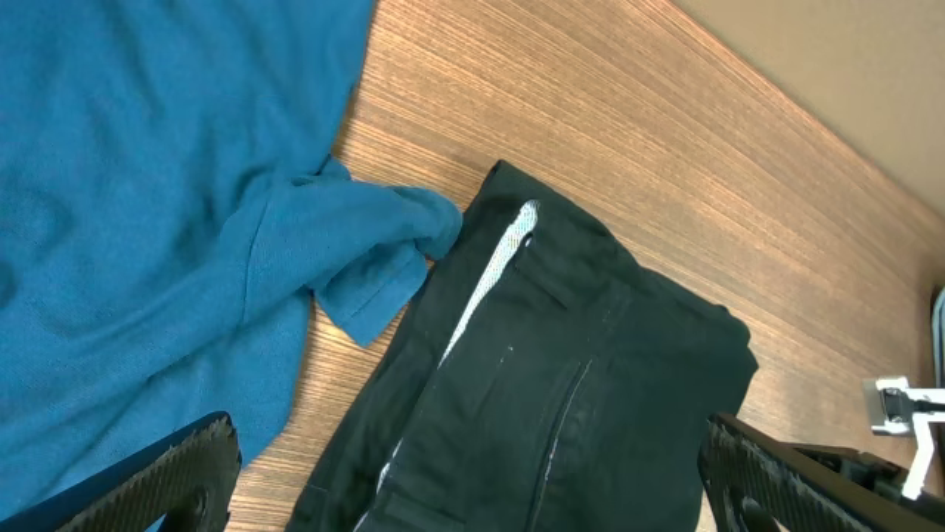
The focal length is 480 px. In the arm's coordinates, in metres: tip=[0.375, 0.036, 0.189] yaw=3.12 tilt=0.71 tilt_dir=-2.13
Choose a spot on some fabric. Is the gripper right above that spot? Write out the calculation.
Fabric: at (542, 430)
Where the gripper would land: (329, 367)
Offset right in the picture ≈ 0.145 m
Offset up in the picture ≈ -0.046 m
Picture right, in the arm's axes = (cos(yaw), sin(yaw)) = (cos(3.12), sin(3.12)) = (-1.000, 0.022)
Picture up, in the arm's axes = (-sin(yaw), cos(yaw)) = (-0.022, -1.000)
Move = offset right × picture right + offset up × picture up = 0.145 × (-1.000, 0.022) + (-0.046) × (-0.022, -1.000) = (-0.144, 0.049) m
Goal = tip + move = (0.375, 0.036) + (-0.144, 0.049) = (0.231, 0.085) m
Distance to move = √((-0.144)² + 0.049²) = 0.152 m
Lined up (within 0.02 m)? 0.152 ≥ 0.02, so no
